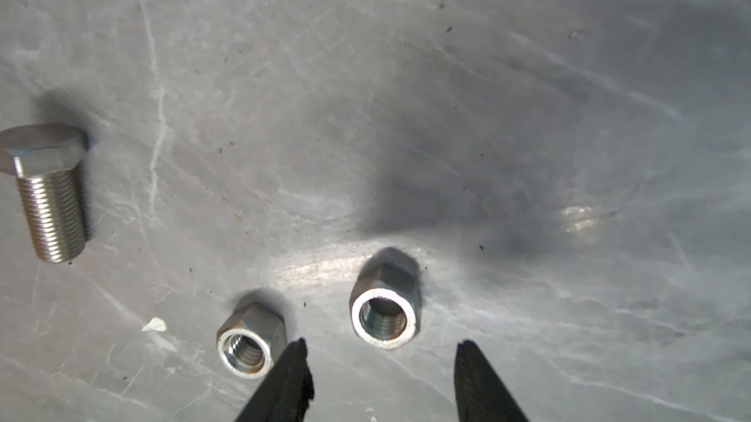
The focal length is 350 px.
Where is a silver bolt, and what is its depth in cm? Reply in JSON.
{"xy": [50, 192], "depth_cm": 12.8}
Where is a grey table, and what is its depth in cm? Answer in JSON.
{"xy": [594, 48], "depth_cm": 9.9}
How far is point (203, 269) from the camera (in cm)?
14.3
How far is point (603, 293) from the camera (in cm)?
11.7
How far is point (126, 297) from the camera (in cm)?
15.5
